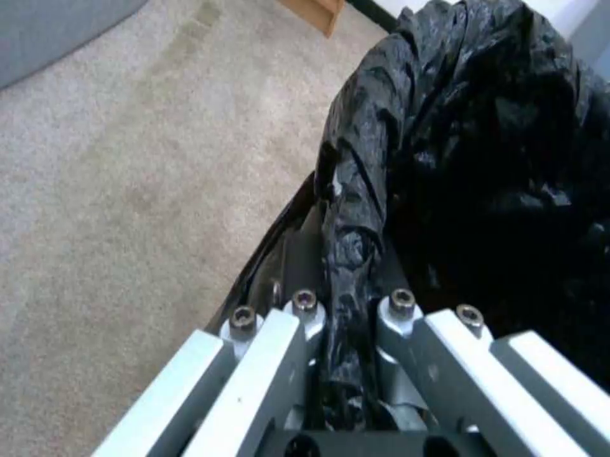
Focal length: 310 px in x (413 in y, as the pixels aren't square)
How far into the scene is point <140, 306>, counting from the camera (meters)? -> approximately 0.358 m
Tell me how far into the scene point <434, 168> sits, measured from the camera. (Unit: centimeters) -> approximately 18.3 cm
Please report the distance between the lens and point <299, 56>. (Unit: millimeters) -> approximately 807 mm
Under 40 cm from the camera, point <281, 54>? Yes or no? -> no
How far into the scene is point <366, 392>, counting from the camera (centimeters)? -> approximately 8.3 cm
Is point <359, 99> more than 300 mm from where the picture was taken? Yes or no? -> no
